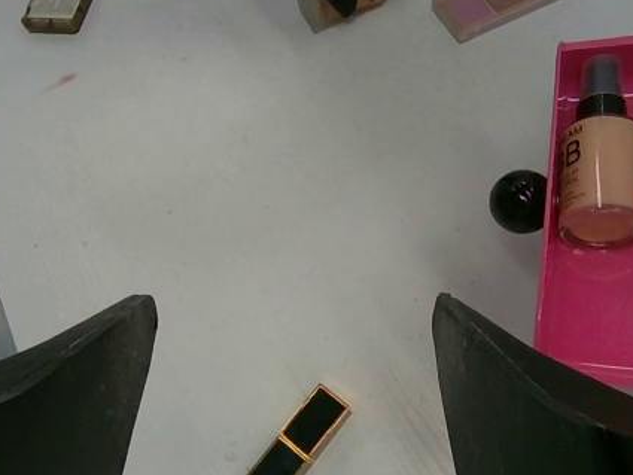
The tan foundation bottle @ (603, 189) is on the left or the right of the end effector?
right
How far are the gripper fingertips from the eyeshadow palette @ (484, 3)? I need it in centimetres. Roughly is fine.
40
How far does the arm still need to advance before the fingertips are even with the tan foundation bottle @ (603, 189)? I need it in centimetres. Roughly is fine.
9
